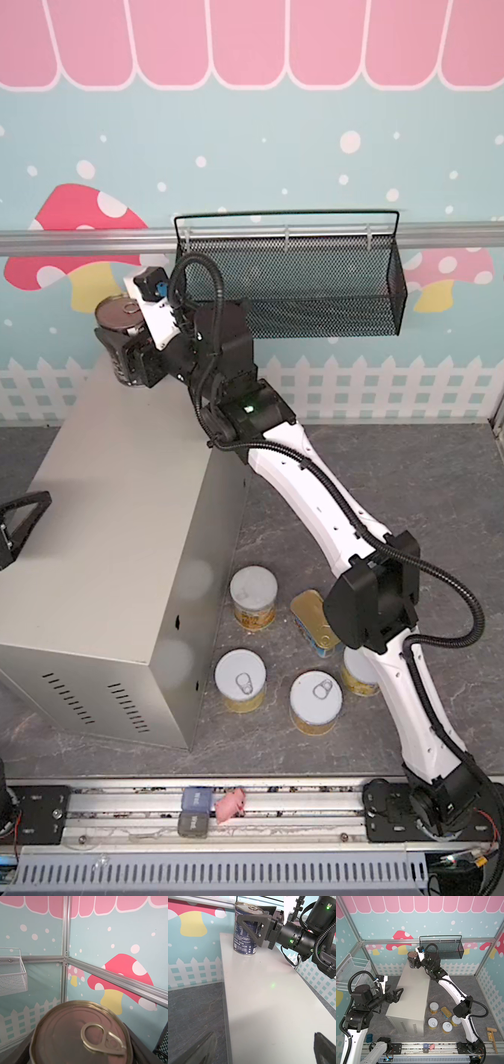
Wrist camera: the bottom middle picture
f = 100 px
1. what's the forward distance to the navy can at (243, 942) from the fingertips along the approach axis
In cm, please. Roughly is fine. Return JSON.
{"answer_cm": 23}
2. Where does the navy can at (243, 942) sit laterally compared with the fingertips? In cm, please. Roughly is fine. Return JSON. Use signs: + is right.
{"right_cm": -5}
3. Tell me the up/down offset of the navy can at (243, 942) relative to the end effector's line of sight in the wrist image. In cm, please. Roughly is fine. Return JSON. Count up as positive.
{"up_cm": 6}
